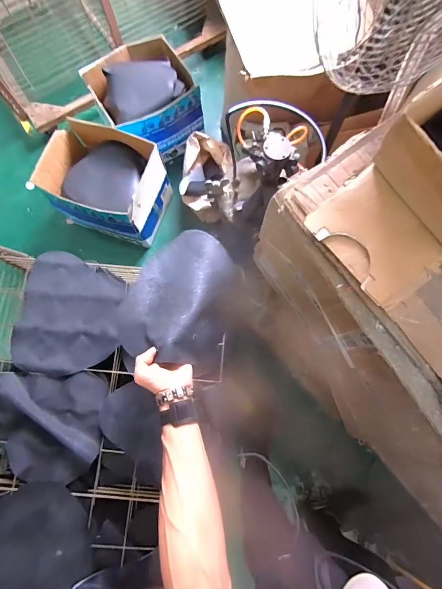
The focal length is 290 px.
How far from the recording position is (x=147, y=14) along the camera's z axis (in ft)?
5.62

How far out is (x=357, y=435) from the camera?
929 millimetres

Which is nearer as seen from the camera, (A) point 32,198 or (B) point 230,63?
(B) point 230,63

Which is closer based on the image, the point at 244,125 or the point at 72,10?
the point at 244,125

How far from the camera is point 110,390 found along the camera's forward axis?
0.80 metres

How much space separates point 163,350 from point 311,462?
107.4cm

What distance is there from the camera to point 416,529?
114.1cm

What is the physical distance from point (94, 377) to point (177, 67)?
4.766 ft

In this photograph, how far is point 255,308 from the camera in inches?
53.67

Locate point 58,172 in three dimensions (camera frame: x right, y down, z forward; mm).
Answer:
(-741, -558, 1345)

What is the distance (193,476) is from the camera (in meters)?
0.42

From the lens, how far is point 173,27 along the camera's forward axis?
1.84m

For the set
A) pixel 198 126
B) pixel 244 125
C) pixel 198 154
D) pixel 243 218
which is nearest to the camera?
pixel 243 218

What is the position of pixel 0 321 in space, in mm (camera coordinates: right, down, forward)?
(-690, 84, 921)

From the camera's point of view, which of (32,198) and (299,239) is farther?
(32,198)

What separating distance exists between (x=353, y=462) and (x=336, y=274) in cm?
98.0

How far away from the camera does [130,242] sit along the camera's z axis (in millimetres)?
1534

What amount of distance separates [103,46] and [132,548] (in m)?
2.38

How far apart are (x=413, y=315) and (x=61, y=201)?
1.36 m

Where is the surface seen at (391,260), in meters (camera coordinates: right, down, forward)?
(0.363, -0.072, 0.626)

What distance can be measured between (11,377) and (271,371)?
3.264ft

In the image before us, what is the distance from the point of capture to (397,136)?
546 mm

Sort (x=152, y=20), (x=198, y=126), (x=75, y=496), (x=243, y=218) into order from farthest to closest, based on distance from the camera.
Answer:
(x=152, y=20)
(x=198, y=126)
(x=243, y=218)
(x=75, y=496)
